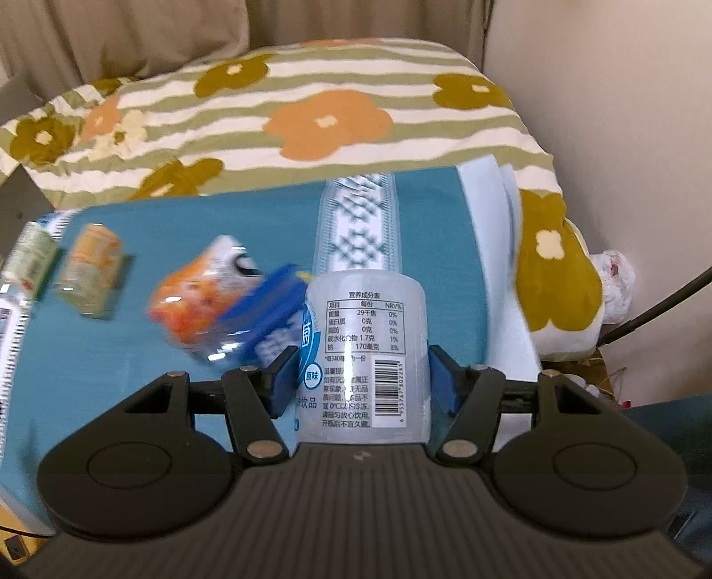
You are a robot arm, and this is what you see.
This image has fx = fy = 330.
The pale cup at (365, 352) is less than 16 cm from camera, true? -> yes
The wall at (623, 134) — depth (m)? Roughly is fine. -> ~0.45 m
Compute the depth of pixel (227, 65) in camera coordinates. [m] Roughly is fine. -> ~0.87 m
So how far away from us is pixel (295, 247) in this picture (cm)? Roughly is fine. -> ~30 cm
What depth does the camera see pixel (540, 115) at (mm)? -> ~732 mm
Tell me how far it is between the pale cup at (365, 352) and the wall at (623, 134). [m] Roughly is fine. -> ~0.69 m
